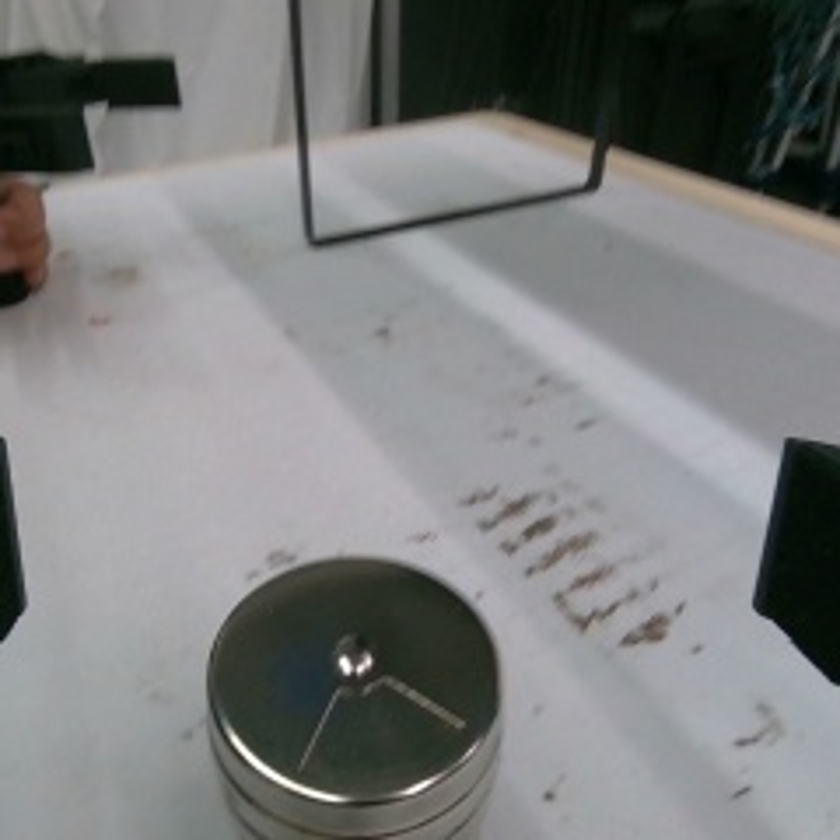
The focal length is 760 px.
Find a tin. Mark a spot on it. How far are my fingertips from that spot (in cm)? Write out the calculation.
Where the fingertips would meet: at (377, 463), depth ≈ 11.2 cm
Tin: at (355, 698), depth ≈ 9.9 cm
Forward = object depth - fingertip depth = 9.9 - 11.2 = -1.3 cm
Right of the fingertips ≈ -0.4 cm
Down from the fingertips ≈ 3.0 cm
Total distance = √(forward² + right² + down²) = √((-1.3)² + (-0.4)² + 3.0²) = 3.3 cm
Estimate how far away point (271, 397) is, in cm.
30.5
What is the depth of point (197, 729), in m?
0.184
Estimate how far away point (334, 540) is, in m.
0.236
